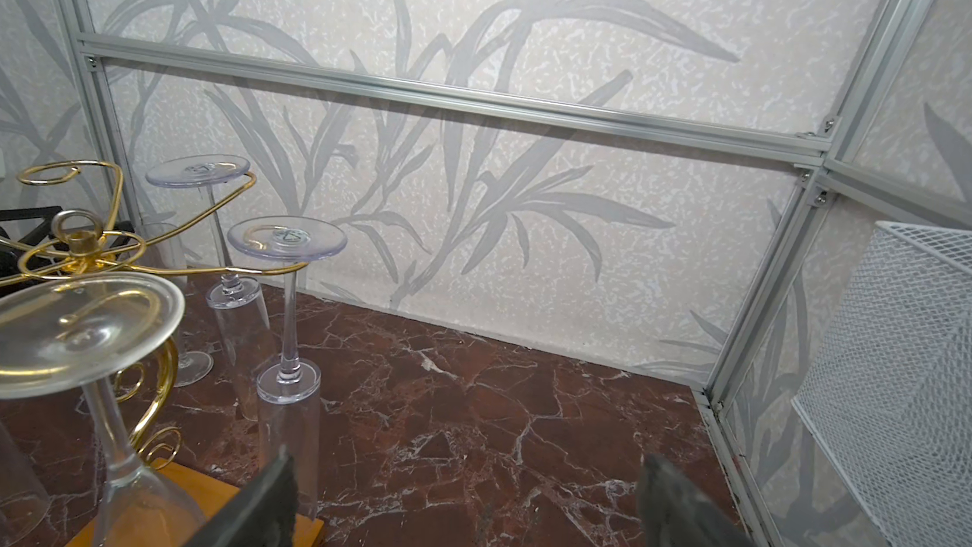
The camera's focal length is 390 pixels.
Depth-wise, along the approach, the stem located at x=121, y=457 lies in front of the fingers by 0.062 m.
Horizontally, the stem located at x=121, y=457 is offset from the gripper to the left.
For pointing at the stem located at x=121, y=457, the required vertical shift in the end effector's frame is down.
